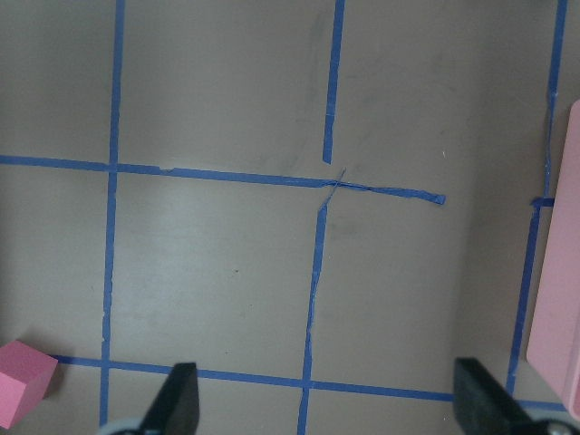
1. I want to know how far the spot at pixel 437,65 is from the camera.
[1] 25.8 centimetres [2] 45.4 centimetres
[2] 45.4 centimetres
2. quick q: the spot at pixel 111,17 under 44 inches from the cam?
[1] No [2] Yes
[2] Yes
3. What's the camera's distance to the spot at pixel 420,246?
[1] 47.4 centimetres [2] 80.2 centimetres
[1] 47.4 centimetres
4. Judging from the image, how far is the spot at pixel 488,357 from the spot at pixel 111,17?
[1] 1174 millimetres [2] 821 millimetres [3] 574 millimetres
[3] 574 millimetres
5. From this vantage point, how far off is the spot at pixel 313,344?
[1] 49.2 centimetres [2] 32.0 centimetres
[1] 49.2 centimetres
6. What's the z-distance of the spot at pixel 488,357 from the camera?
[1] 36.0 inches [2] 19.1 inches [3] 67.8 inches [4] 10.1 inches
[2] 19.1 inches
